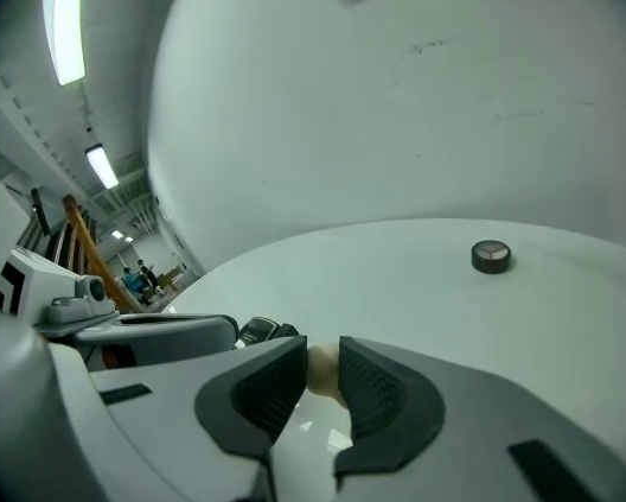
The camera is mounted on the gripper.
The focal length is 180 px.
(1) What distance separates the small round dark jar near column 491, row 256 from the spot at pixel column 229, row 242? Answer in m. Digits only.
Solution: 1.282
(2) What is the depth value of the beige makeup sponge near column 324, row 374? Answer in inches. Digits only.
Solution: 3.8
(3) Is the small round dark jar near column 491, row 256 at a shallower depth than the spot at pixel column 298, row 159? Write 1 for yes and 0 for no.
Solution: 1
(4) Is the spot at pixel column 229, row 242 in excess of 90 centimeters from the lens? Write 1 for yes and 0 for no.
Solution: 1
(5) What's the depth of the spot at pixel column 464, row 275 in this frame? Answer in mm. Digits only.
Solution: 176
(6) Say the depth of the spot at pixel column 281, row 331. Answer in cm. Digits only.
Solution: 20.6
